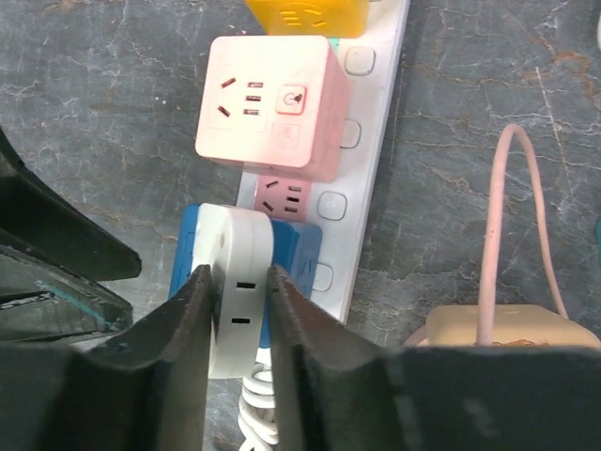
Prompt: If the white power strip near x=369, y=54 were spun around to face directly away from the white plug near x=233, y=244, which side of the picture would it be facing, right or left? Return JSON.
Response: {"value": "right"}

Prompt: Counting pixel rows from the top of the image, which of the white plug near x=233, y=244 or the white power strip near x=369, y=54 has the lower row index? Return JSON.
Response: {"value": "the white power strip"}

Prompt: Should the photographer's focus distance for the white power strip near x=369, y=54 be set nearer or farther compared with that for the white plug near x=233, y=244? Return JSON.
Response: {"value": "farther"}

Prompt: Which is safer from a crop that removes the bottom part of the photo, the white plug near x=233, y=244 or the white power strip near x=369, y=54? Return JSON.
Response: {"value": "the white power strip"}

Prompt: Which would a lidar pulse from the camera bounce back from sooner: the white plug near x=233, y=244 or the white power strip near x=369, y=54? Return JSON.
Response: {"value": "the white plug"}

